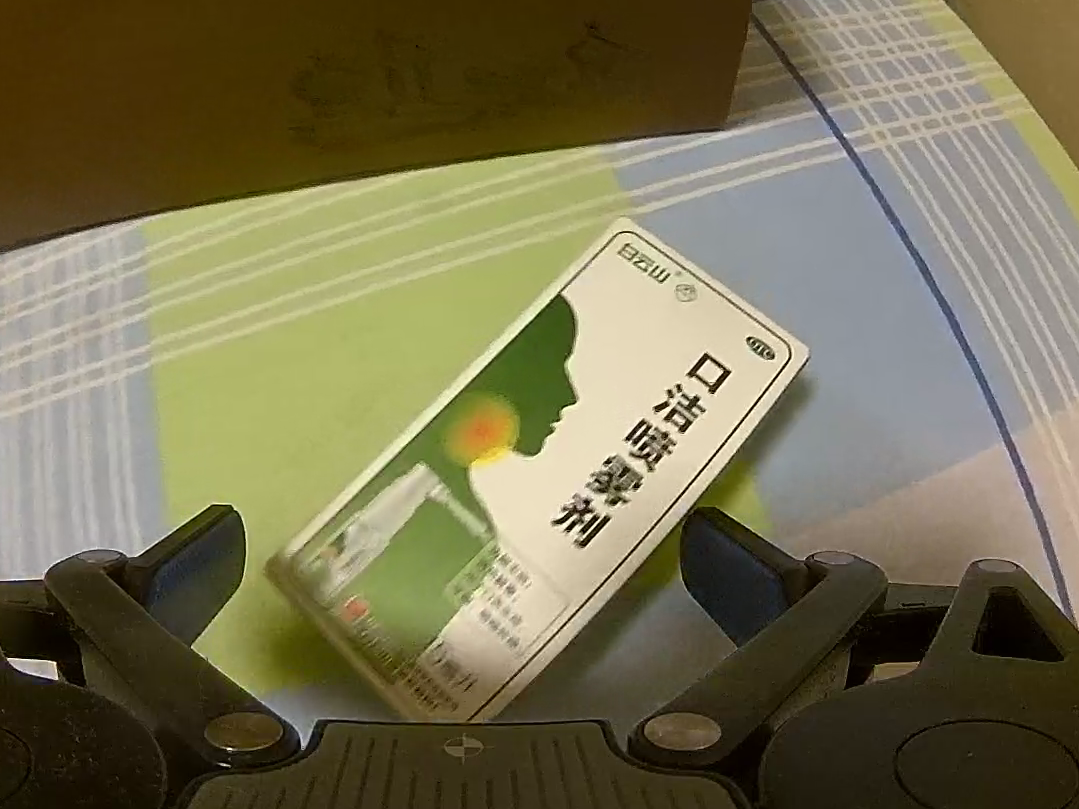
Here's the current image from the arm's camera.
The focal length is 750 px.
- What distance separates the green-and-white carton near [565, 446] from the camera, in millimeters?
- 150 mm.
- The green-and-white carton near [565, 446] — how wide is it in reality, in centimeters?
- 5.4 cm.
